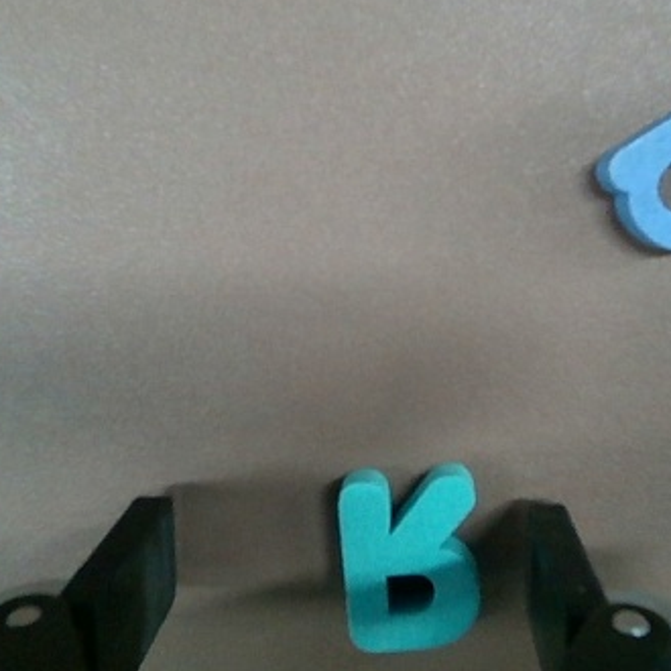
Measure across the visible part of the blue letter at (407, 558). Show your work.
Physical size ≈ 2.4 cm
Opposite edges: (343, 563), (471, 554)
Apparent size = √((471 − 343)² + (563 − 554)²) = 128 px
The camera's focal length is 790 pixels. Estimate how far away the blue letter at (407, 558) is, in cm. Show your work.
Depth = focal length × physical size ÷ apparent size = 790 × 2.4 ÷ 128 = 14.8 cm
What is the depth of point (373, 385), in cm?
14.9
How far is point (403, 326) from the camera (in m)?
0.15
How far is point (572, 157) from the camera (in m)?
0.14
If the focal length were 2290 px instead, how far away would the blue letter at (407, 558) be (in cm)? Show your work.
Depth = focal length × physical size ÷ apparent size = 2290 × 2.4 ÷ 128 = 42.9 cm
